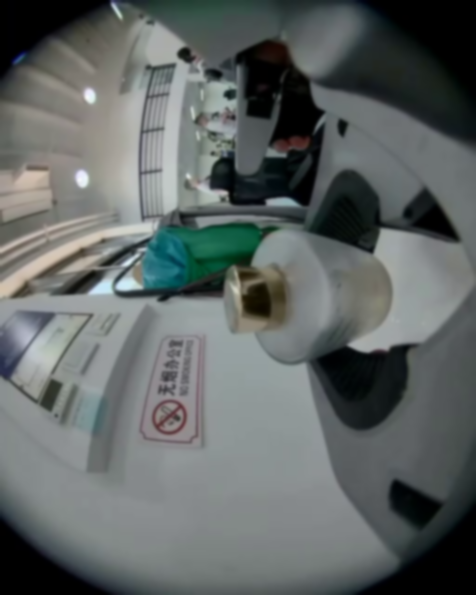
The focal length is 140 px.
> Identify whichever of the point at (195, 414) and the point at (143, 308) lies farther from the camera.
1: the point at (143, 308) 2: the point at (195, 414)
1
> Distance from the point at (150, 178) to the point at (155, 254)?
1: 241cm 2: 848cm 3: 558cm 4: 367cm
3
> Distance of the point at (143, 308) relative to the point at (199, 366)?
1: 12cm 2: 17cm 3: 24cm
3
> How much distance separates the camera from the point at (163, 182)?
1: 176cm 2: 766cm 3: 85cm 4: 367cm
4
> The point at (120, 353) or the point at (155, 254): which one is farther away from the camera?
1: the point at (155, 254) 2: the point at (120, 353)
1
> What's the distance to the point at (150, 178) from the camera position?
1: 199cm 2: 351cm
2
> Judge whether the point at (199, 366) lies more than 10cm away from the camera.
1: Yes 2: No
1
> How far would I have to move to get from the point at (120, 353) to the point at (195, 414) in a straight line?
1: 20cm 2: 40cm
1
